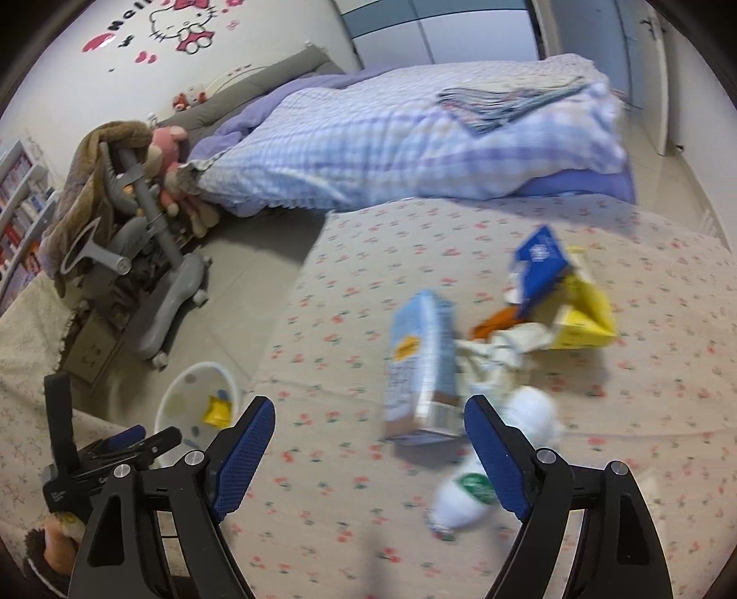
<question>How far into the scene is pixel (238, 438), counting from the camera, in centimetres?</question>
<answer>About 8.0 centimetres</answer>
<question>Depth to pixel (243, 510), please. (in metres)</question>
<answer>About 0.219 metres</answer>
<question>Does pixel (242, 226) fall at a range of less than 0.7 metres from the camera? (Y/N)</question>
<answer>N</answer>
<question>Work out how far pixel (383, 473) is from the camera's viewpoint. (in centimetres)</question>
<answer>About 20.9 centimetres</answer>
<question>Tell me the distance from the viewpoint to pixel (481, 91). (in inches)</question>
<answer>About 12.3 inches</answer>
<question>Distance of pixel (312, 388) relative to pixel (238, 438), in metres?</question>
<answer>About 0.201 metres</answer>
